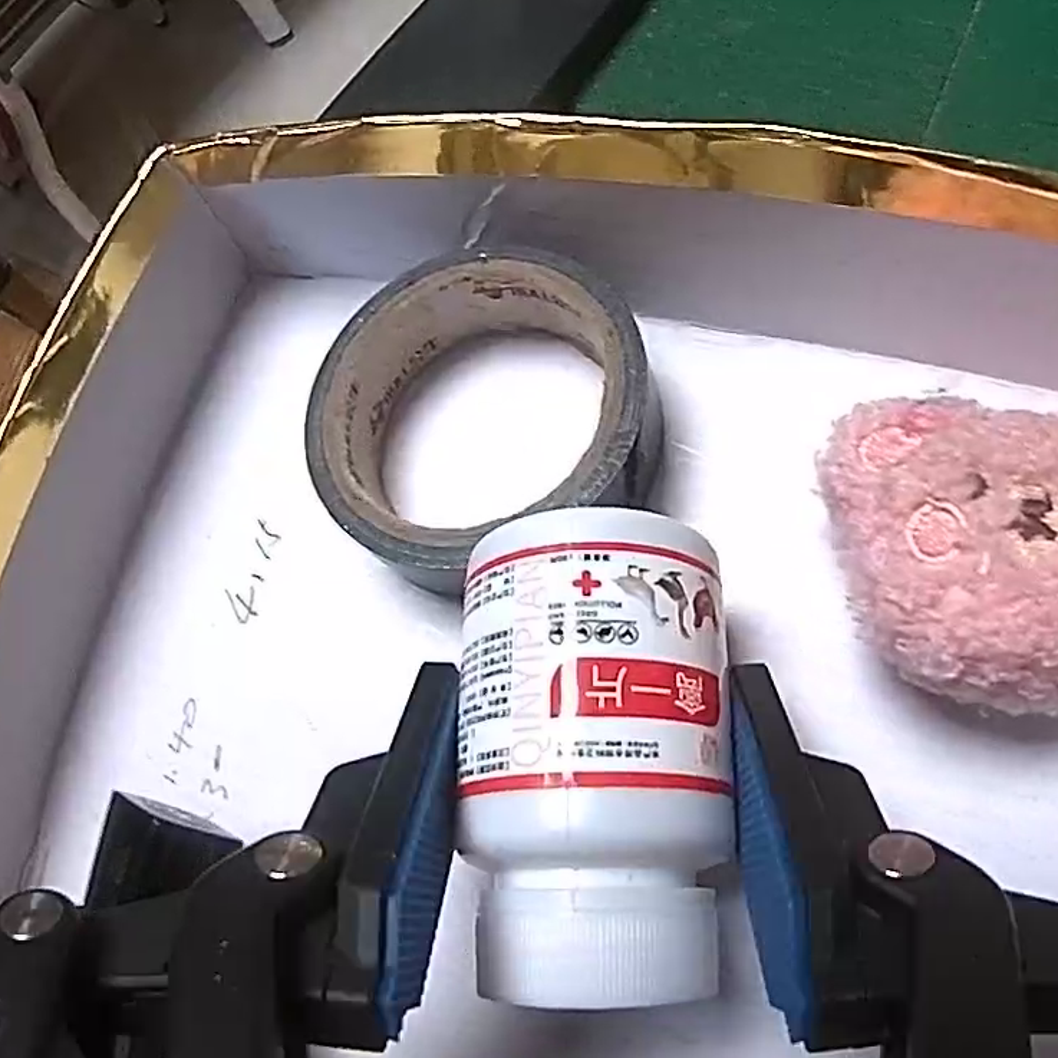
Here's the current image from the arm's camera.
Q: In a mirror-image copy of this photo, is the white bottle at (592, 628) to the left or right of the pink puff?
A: Right
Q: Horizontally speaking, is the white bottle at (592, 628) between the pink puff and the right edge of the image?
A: No
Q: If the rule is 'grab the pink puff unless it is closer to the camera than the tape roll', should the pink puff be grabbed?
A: No
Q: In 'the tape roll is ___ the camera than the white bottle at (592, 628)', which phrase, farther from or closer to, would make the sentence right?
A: Farther from
